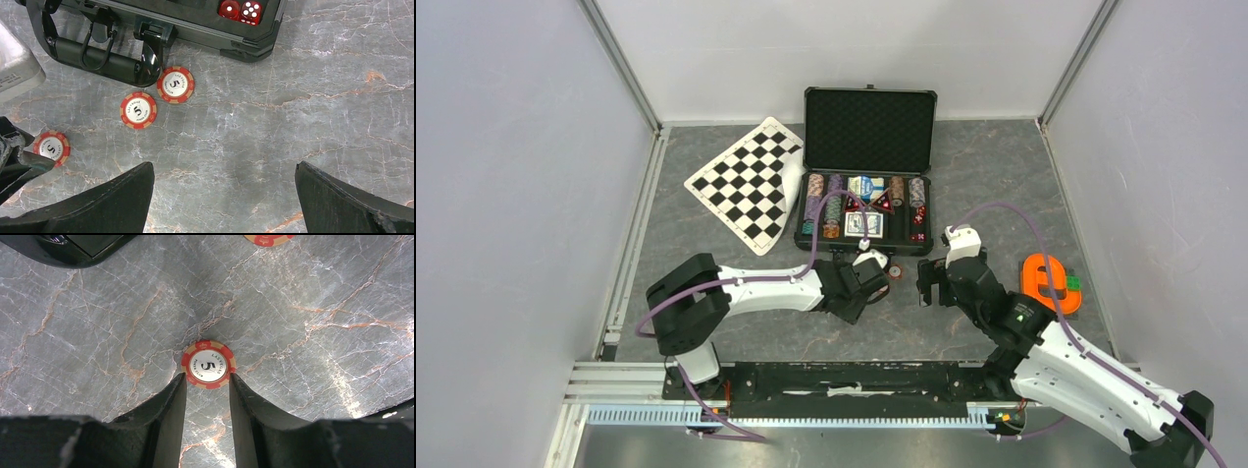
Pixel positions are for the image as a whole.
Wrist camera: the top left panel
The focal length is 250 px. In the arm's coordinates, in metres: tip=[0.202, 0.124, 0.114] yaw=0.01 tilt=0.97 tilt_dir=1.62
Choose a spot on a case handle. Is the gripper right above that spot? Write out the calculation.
Case handle: pixel (100, 60)
Spot straight below the gripper: (230, 163)
Offset right in the image ≈ -0.129 m
Offset up in the image ≈ 0.102 m
Image right, in the arm's axes = (cos(yaw), sin(yaw)) = (cos(0.01), sin(0.01)) = (1.000, 0.010)
Image up, in the arm's axes = (-sin(yaw), cos(yaw)) = (-0.010, 1.000)
Move = offset right × image right + offset up × image up = -0.129 × (1.000, 0.010) + 0.102 × (-0.010, 1.000) = (-0.130, 0.101) m
Target = tip + move = (0.202, 0.124) + (-0.130, 0.101) = (0.072, 0.225) m
Length of the move = √((-0.130)² + 0.101²) = 0.165 m
Lined up (within 0.02 m)? 0.165 ≥ 0.02, so no
